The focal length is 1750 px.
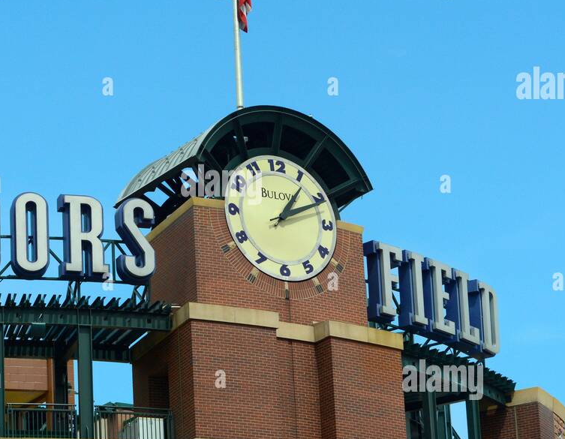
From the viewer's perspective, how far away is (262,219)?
2037 inches

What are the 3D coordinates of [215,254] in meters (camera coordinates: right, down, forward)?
(-1.92, 0.99, 50.46)

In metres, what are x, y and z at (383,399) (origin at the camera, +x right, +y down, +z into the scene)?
(2.95, 5.25, 51.26)

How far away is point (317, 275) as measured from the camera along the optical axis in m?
52.1

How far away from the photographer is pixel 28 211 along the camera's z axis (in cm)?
4853

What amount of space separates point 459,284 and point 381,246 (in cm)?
397

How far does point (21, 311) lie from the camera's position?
47.8 m

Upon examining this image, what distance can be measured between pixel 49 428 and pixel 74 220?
584 centimetres

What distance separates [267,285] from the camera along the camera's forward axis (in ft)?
168

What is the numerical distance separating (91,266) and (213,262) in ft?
12.2

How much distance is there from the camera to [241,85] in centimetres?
5552

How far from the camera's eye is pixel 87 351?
1901 inches

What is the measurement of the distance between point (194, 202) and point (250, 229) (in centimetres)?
198

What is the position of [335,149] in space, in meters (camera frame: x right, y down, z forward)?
(1.60, -2.13, 53.59)

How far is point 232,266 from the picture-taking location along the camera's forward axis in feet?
166

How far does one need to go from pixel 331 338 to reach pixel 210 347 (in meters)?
3.99

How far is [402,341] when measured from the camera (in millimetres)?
52593

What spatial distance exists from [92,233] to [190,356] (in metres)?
4.47
